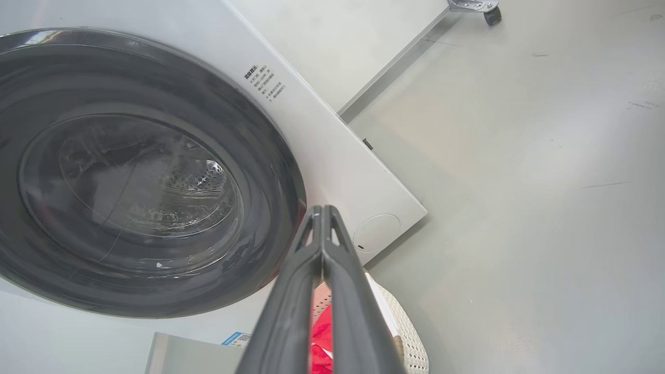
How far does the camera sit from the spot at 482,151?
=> That's 57.5 centimeters.
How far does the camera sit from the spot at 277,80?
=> That's 34.5 centimeters.
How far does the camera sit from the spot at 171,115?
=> That's 32.7 centimeters.
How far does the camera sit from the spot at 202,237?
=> That's 48.0 centimeters.
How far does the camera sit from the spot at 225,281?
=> That's 49.0 centimeters.
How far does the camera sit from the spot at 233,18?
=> That's 29.5 centimeters.
